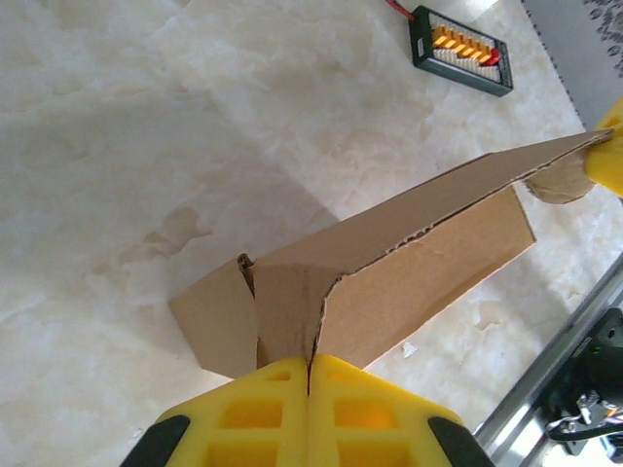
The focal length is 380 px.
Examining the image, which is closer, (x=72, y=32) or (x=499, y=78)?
(x=72, y=32)

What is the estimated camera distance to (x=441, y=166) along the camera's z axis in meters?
0.400

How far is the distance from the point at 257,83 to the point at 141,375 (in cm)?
23.8

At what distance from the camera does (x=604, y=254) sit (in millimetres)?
506

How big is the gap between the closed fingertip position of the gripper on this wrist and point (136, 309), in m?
0.185

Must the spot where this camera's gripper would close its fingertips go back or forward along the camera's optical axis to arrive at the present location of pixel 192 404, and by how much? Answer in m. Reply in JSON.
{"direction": "back", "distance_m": 0.026}

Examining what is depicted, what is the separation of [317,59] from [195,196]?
180 mm

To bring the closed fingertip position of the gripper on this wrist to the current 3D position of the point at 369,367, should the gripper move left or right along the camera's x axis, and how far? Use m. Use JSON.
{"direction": "right", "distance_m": 0.051}

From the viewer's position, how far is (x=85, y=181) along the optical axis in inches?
9.65

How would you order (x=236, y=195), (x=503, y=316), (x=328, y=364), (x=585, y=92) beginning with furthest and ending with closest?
(x=585, y=92)
(x=503, y=316)
(x=236, y=195)
(x=328, y=364)

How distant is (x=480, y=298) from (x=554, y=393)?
13.0 cm

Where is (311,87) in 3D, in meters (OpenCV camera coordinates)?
(0.005, -0.135, 0.343)

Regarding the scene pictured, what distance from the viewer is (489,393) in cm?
36.1

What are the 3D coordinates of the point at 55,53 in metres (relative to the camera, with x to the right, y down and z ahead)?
(-0.167, -0.122, 0.253)

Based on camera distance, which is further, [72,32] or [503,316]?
[503,316]

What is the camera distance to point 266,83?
1.060 feet

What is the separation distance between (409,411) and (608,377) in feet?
1.515

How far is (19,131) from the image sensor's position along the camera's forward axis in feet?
0.769

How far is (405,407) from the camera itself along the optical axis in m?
0.067

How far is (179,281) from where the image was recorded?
10.17 inches

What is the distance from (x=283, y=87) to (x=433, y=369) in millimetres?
280

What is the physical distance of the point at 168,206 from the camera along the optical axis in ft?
0.872

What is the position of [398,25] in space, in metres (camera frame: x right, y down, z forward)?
(0.102, -0.231, 0.416)

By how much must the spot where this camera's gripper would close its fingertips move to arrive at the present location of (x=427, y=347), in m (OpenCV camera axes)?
(0.109, 0.065, 0.247)

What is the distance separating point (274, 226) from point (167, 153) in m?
0.094

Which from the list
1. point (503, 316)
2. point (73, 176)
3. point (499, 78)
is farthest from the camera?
point (499, 78)

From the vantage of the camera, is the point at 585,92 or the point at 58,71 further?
the point at 585,92
